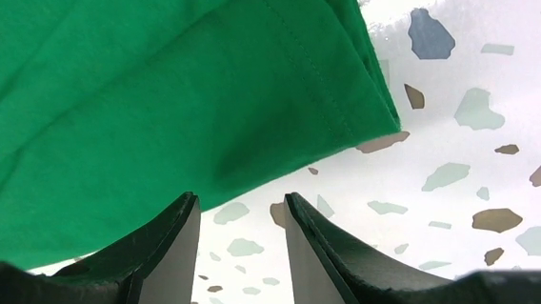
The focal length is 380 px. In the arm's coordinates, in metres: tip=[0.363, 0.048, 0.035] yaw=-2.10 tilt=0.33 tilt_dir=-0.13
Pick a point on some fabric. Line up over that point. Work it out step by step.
Fabric: at (125, 65)
Going straight down, the gripper lands at: (246, 171)
Error right in the picture: about -0.044 m
Error up in the picture: about 0.048 m
Picture right, in the arm's axes = (cos(yaw), sin(yaw)) = (cos(-2.10), sin(-2.10)) = (-0.505, -0.863)
Picture up, in the arm's axes = (-sin(yaw), cos(yaw)) = (0.863, -0.505)
Move = error right * picture right + error up * picture up = -0.044 * (-0.505, -0.863) + 0.048 * (0.863, -0.505) = (0.064, 0.014) m
Target = tip + move = (0.363, 0.048) + (0.064, 0.014) = (0.427, 0.062) m
Distance to move = sqrt(0.064^2 + 0.014^2) = 0.066 m
Lined up before the move (within 0.02 m)? 0.066 >= 0.02, so no
